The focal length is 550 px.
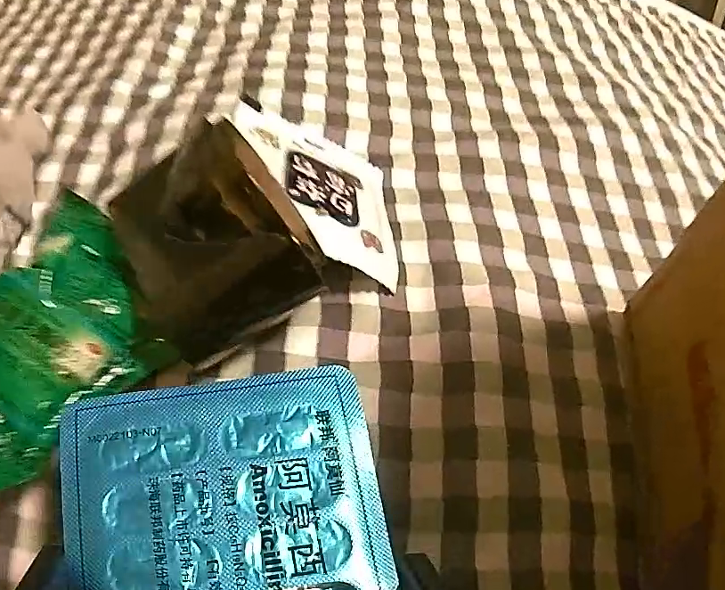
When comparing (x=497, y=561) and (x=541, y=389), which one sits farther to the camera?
(x=541, y=389)

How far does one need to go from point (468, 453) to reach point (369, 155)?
124mm

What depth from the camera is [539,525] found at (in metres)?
0.135

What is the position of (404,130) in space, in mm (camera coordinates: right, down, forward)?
(20, -70, 228)

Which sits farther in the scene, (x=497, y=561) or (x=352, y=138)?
(x=352, y=138)

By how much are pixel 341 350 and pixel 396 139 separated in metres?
0.106

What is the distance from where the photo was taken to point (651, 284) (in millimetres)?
163

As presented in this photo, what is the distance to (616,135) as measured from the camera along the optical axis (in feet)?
0.790

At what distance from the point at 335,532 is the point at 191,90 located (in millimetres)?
204

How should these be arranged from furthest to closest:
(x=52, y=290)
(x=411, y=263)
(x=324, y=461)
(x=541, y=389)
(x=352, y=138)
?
1. (x=352, y=138)
2. (x=411, y=263)
3. (x=541, y=389)
4. (x=52, y=290)
5. (x=324, y=461)

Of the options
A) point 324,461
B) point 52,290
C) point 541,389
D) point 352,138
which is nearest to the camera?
point 324,461

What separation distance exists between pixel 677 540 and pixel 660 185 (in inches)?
6.54

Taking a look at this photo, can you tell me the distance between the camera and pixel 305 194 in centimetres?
16.6

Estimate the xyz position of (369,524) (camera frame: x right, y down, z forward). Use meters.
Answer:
(0.003, 0.046, 0.106)

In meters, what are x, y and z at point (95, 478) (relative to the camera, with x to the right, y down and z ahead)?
(-0.055, 0.037, 0.099)

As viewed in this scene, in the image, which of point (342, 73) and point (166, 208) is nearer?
point (166, 208)

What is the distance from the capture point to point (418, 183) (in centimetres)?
20.9

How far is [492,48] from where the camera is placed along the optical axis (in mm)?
275

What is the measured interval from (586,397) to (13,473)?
0.169 metres

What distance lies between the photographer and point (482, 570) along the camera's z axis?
0.126 metres

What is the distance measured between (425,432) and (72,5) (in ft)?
1.141

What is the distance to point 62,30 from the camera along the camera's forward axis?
0.925 ft

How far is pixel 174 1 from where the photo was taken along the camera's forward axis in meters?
0.290
